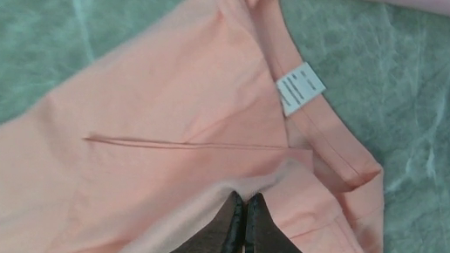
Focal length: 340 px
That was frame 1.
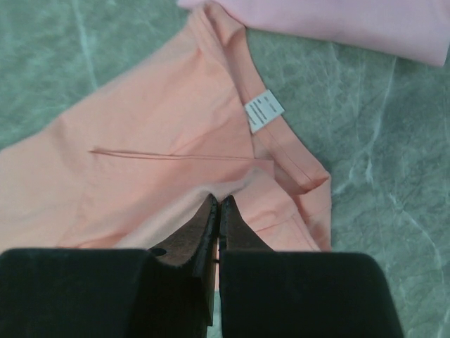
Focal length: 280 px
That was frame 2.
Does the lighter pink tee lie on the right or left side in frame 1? Left
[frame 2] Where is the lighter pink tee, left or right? Left
